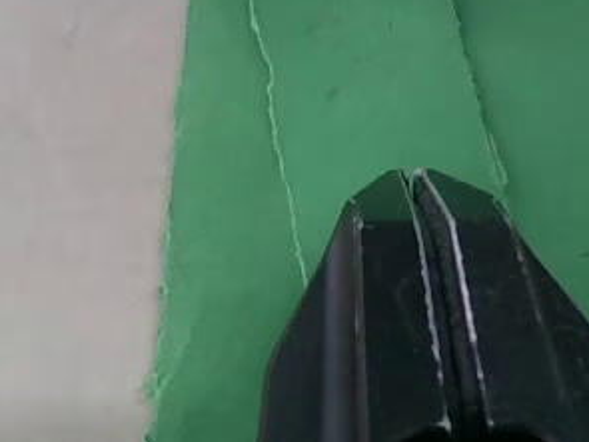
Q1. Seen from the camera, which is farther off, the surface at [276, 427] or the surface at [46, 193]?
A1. Depth comparison of the surface at [276, 427] and the surface at [46, 193]: the farther is the surface at [46, 193].

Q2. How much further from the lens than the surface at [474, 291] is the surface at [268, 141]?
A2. Relative to the camera, the surface at [268, 141] is deeper than the surface at [474, 291] by 48mm.

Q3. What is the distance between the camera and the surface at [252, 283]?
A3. From the lens, the surface at [252, 283] is about 102mm away.

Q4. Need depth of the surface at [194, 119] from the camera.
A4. Measured from the camera, the surface at [194, 119] is 118mm away.

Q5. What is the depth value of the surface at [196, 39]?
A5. The estimated depth of the surface at [196, 39] from the camera is 125mm.

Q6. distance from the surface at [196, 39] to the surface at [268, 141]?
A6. A straight line from the surface at [196, 39] to the surface at [268, 141] would be 24mm long.

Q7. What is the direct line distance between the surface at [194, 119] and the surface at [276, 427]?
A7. The vector from the surface at [194, 119] to the surface at [276, 427] has a length of 64mm.

